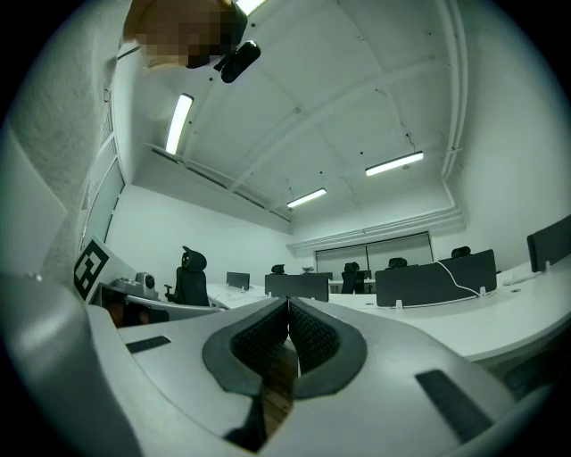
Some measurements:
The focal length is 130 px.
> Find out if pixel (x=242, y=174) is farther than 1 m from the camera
Yes
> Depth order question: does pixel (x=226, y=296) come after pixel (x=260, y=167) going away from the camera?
No
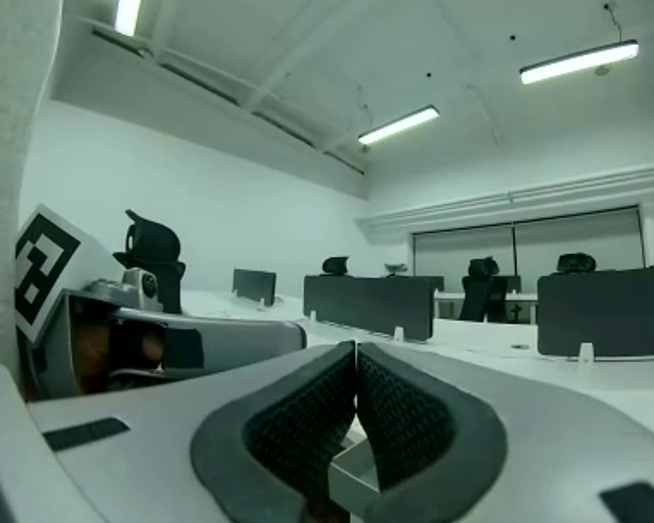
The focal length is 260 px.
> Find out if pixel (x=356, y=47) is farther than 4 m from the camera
No
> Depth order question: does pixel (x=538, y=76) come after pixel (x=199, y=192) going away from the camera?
No
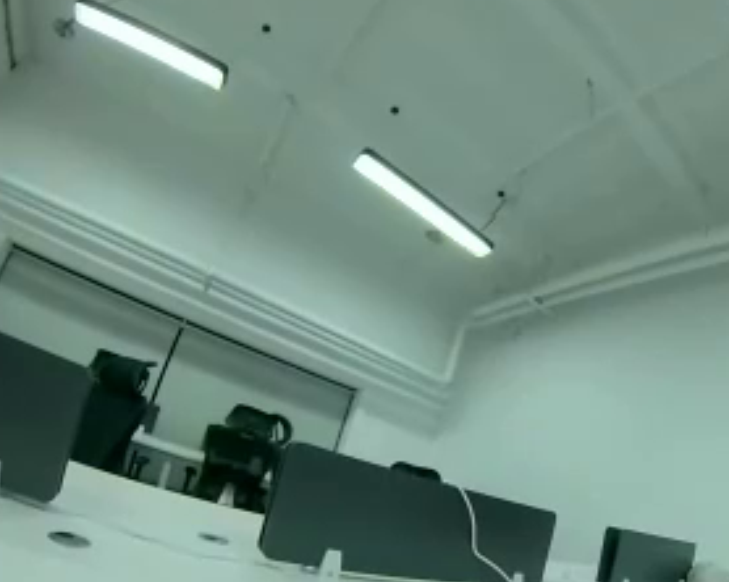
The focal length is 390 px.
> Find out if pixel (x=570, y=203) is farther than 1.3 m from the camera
Yes
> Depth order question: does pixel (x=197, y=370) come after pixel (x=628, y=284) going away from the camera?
Yes
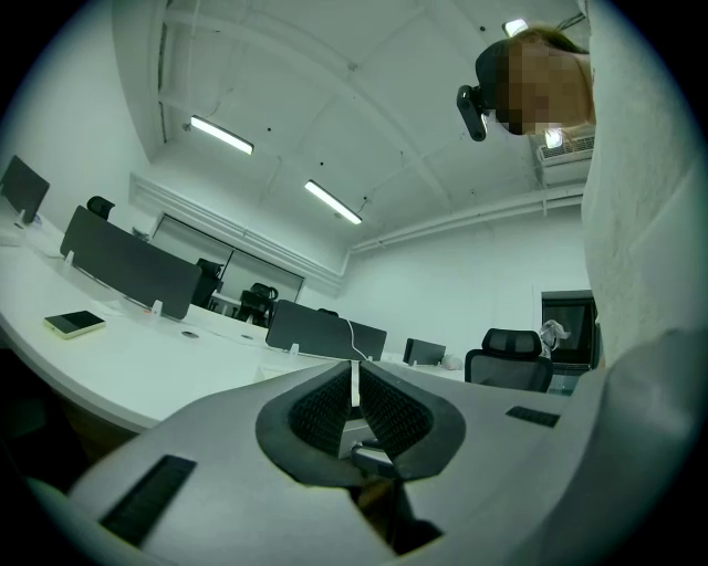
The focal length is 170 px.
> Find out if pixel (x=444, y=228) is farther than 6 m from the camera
No
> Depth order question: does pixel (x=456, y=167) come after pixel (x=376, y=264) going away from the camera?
No
